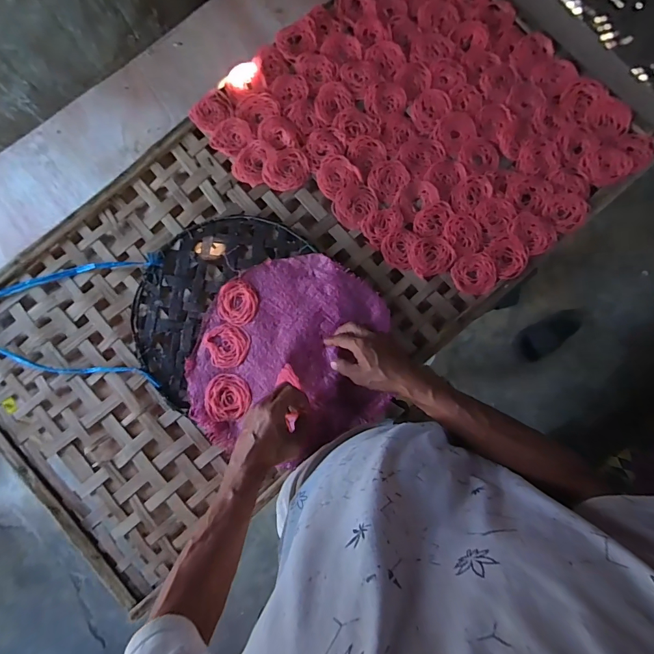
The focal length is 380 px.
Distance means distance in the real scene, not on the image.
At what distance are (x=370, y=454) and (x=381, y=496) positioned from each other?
0.08 m

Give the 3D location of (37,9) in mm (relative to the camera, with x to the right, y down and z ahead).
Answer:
(-666, -730, 883)

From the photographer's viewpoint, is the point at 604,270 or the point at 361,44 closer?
the point at 361,44

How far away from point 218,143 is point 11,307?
44.8cm

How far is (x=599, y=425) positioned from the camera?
1155 mm

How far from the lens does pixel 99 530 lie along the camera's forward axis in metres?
0.63

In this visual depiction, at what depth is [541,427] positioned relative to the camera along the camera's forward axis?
121.7 centimetres

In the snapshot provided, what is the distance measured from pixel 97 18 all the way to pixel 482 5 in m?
0.96

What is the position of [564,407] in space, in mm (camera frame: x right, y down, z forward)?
(747, 252, 1207)

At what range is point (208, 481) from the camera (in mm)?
642

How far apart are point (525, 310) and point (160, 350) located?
3.844 ft

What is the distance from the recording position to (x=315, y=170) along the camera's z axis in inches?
26.31

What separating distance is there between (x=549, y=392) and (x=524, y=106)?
35.54 inches

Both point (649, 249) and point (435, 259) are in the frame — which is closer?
point (435, 259)

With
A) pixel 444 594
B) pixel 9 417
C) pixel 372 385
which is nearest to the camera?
pixel 444 594

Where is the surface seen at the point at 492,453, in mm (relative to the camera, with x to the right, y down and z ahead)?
(188, 144, 436)

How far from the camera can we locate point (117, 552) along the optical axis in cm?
62.7

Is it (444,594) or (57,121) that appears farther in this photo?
(57,121)

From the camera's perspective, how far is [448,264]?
64.8 centimetres

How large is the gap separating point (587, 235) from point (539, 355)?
0.48 meters

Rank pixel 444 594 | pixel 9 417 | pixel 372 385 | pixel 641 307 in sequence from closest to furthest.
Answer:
pixel 444 594, pixel 372 385, pixel 9 417, pixel 641 307

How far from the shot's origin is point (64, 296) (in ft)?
2.17

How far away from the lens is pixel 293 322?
2.085ft
